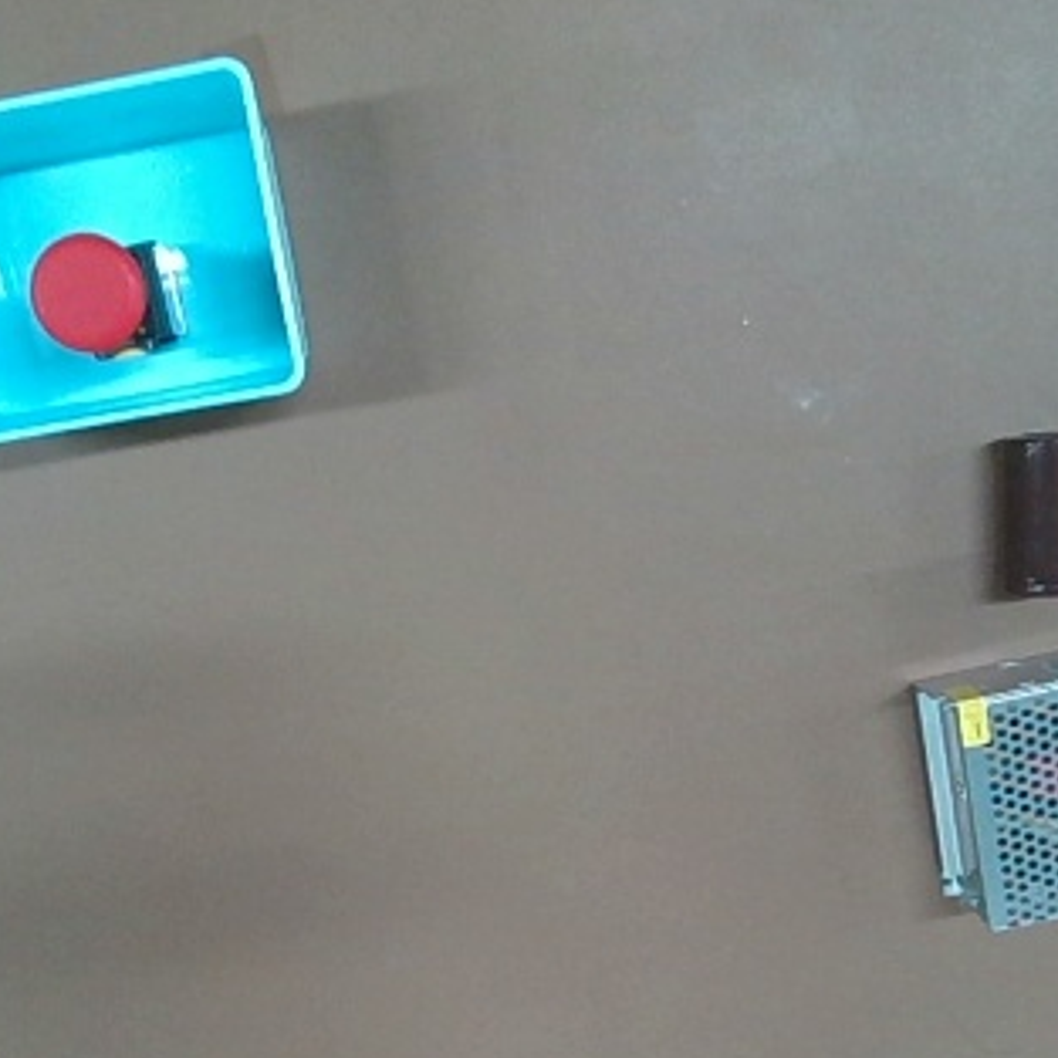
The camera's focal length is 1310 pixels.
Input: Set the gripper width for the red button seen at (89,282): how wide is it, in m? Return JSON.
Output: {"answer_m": 0.039}
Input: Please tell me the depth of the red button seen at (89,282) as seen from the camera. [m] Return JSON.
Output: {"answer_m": 0.430}
